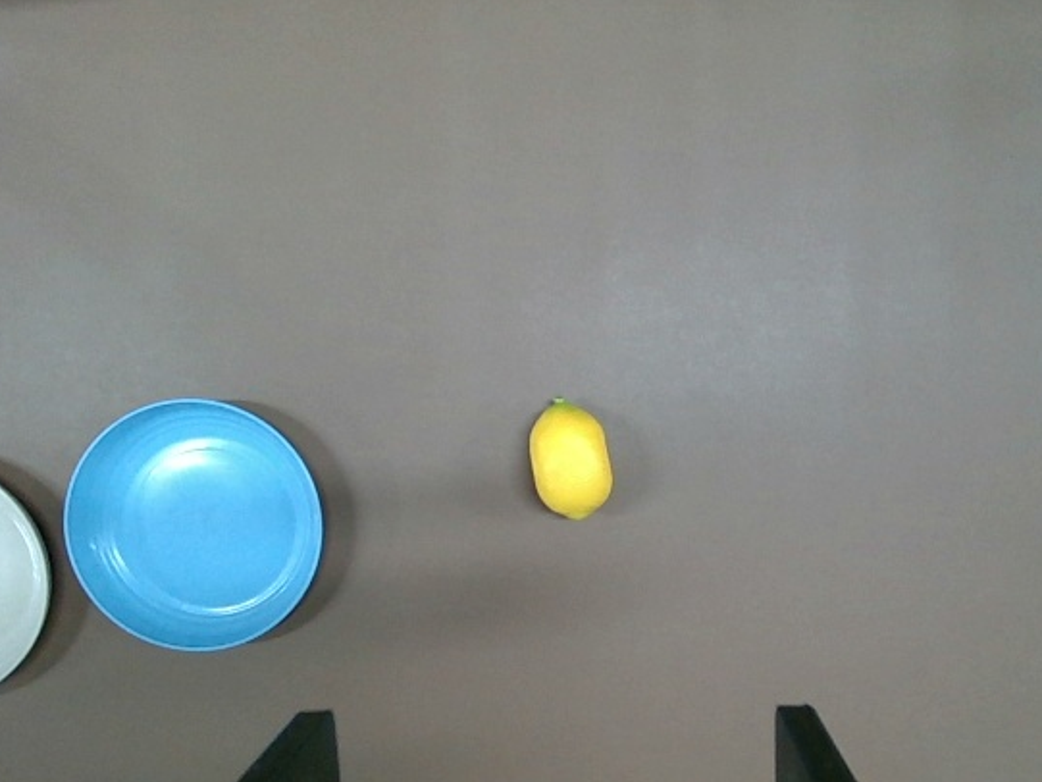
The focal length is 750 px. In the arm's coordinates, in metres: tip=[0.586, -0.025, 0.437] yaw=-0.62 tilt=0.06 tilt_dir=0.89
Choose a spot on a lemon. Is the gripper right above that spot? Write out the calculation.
Lemon: pixel (571, 463)
Going straight down, the gripper lands at: (586, 496)
Error right in the image ≈ -0.010 m
Error up in the image ≈ 0.025 m
Image right, in the arm's axes = (cos(yaw), sin(yaw)) = (cos(-0.62), sin(-0.62)) = (0.814, -0.581)
Image up, in the arm's axes = (-sin(yaw), cos(yaw)) = (0.581, 0.814)
Move = error right × image right + error up × image up = -0.010 × (0.814, -0.581) + 0.025 × (0.581, 0.814) = (0.006, 0.026) m
New position = tip + move = (0.586, -0.025) + (0.006, 0.026) = (0.592, 0.001) m
Length of the move = √(0.006² + 0.026²) = 0.027 m
Lined up (within 0.02 m)? 0.027 ≥ 0.02, so no
